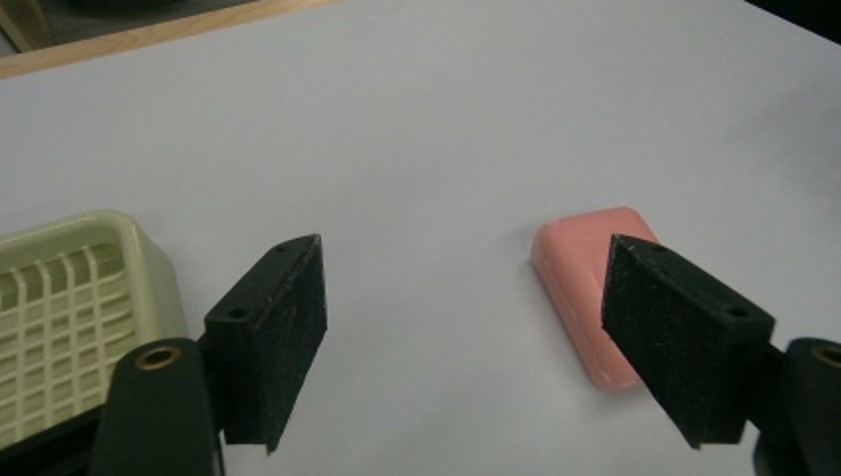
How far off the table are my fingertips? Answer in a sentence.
The tool tip's height over the table is 85 mm.
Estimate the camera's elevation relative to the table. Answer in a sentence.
The camera is 179 mm above the table.
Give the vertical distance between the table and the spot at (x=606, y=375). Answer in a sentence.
Measured up from the table, the spot at (x=606, y=375) is at 16 mm.
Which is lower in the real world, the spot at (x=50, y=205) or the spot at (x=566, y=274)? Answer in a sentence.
The one that's lower is the spot at (x=50, y=205).
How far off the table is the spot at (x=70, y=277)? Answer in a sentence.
Measured up from the table, the spot at (x=70, y=277) is at 16 mm.
